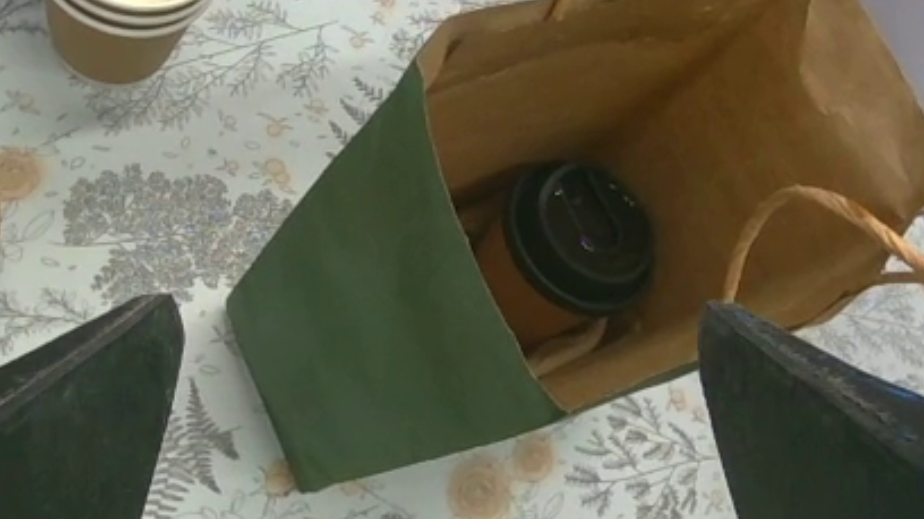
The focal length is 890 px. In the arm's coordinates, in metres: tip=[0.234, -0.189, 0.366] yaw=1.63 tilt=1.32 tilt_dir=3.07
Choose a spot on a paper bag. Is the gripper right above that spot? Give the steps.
Paper bag: at (730, 82)
Spot straight below the gripper: (129, 506)
Gap right in the image ~ 0.214 m
Gap up in the image ~ 0.181 m
Image right, in the arm's axes = (cos(yaw), sin(yaw)) = (cos(1.63), sin(1.63)) = (-0.059, 0.998)
Image up, in the arm's axes = (-sin(yaw), cos(yaw)) = (-0.998, -0.059)
Move = gap right * image right + gap up * image up = 0.214 * (-0.059, 0.998) + 0.181 * (-0.998, -0.059) = (-0.193, 0.203) m
New position = tip + move = (0.234, -0.189) + (-0.193, 0.203) = (0.041, 0.014) m
Length of the move = sqrt((-0.193)**2 + 0.203**2) = 0.280 m
Lined up (within 0.02 m)? 0.280 >= 0.02, so no
